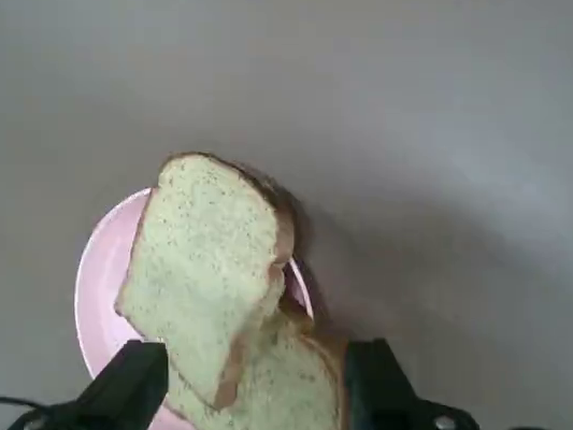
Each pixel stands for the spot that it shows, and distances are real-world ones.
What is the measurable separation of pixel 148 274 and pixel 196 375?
0.244 ft

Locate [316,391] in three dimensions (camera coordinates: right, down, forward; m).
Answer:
(0.017, 0.102, 0.237)

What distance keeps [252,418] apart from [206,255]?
0.348ft

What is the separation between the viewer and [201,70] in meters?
0.313

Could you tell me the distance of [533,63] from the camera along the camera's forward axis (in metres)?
0.239

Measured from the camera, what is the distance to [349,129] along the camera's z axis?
27.7 cm

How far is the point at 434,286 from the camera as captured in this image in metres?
0.263

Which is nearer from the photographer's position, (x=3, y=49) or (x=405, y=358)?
(x=405, y=358)

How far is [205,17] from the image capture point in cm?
30.9

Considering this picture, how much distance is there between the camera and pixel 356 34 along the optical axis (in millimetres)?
273

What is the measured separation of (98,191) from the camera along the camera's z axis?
35.2 cm

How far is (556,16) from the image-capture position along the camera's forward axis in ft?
0.770

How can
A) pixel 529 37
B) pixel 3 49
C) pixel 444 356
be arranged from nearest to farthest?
pixel 529 37 < pixel 444 356 < pixel 3 49

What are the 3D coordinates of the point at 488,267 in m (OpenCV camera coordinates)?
(0.123, 0.032, 0.252)

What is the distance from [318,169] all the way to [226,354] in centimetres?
13.5

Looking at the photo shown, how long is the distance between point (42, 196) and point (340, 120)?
0.279 meters

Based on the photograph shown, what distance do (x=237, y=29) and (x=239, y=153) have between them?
0.089 meters

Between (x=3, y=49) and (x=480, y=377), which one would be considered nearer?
(x=480, y=377)

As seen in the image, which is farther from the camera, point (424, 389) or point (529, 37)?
point (424, 389)

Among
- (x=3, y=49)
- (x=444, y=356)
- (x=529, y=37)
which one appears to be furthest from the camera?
(x=3, y=49)

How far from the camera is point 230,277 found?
255 mm

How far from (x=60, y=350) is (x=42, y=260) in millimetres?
85

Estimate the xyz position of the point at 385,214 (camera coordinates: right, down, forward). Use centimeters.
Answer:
(6.4, 0.0, 27.2)
